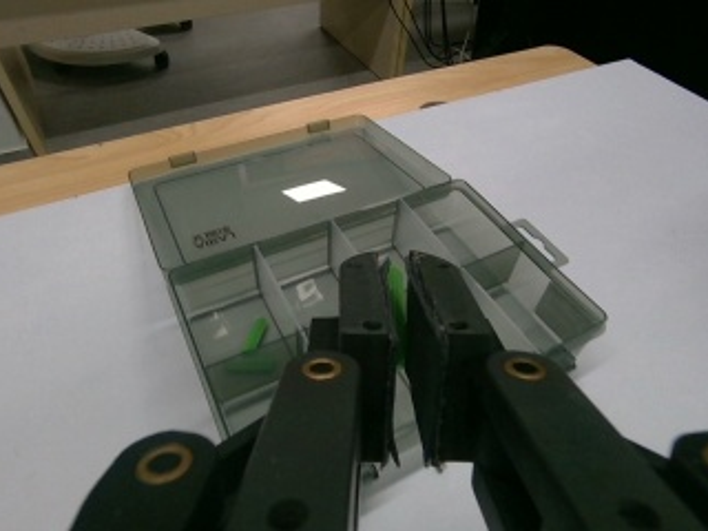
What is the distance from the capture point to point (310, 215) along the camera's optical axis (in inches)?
13.06

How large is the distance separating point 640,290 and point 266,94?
1483mm

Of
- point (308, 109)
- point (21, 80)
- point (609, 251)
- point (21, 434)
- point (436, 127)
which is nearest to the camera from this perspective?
point (21, 434)

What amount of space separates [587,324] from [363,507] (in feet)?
0.480

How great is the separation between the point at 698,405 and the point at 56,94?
1.829m

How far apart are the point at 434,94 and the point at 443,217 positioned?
0.240 m

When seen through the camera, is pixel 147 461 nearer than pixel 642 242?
Yes

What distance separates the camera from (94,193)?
347 mm

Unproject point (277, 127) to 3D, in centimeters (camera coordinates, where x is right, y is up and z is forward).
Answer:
(-7.3, 13.3, 45.8)

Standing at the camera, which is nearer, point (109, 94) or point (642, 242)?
point (642, 242)

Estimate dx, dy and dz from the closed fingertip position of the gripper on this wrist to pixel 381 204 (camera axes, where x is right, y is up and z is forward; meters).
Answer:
(0.010, 0.044, 0.187)

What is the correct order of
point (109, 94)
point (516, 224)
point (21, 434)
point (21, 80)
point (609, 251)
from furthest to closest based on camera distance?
point (109, 94) > point (21, 80) > point (609, 251) > point (516, 224) > point (21, 434)

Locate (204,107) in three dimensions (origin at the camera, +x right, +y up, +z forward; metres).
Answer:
(-0.479, 0.508, 1.517)

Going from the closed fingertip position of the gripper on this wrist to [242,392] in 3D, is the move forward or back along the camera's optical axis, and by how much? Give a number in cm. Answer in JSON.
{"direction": "forward", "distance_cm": 13.1}

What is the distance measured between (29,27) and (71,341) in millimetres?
1185

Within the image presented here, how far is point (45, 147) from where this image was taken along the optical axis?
1.293 meters

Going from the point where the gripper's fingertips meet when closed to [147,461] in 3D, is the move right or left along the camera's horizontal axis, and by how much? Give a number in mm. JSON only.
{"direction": "left", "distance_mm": 33}

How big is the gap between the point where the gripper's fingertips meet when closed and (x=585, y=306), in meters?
0.183

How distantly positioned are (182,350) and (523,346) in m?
0.182

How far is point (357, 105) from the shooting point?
48.8 cm

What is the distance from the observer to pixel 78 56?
61.00 inches

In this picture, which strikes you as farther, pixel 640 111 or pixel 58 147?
pixel 58 147

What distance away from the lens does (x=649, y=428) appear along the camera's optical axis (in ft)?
0.834

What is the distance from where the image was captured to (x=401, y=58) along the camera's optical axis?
165.4cm

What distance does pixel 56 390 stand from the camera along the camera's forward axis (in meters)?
0.244

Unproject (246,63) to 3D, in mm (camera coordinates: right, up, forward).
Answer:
(-394, 743, 1738)

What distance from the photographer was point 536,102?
1.562 feet
